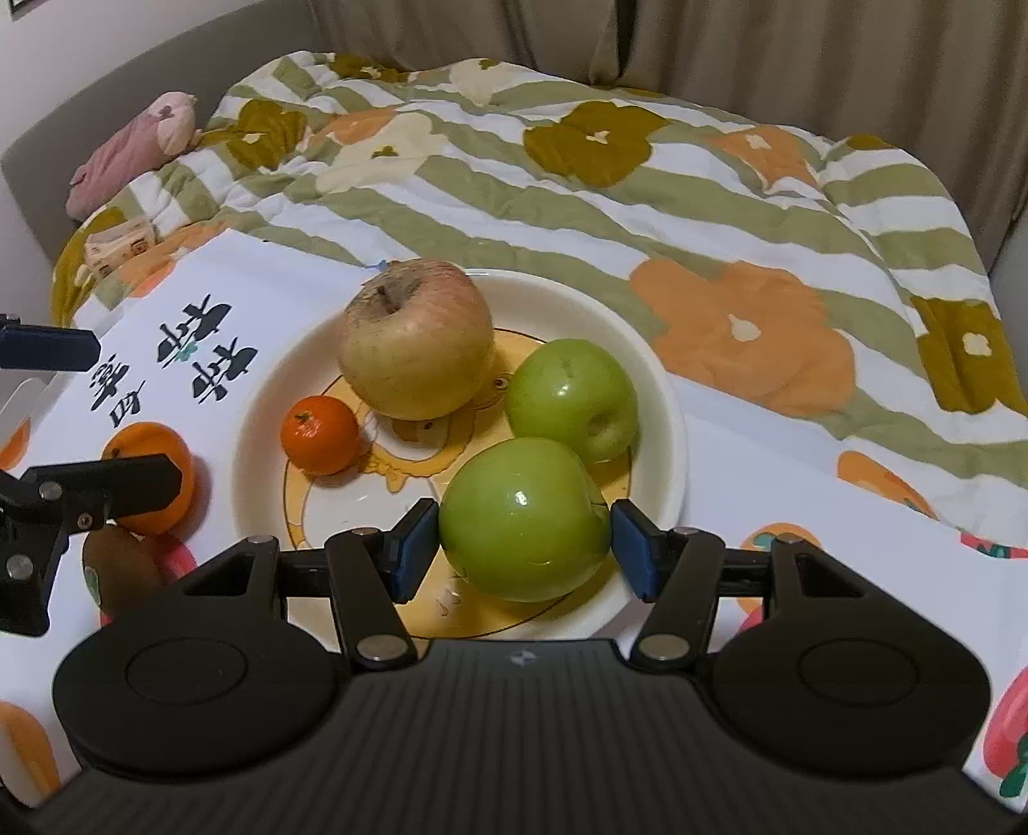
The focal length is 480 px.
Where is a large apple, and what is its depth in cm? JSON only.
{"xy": [416, 334], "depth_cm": 18.3}
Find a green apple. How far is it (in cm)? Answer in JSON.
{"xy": [522, 514], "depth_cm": 12.0}
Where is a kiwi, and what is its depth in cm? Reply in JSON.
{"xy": [133, 572], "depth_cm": 15.5}
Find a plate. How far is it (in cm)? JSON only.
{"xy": [408, 462], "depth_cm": 21.6}
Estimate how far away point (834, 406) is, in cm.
42.3
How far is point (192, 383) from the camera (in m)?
0.266
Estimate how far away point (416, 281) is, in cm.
19.5
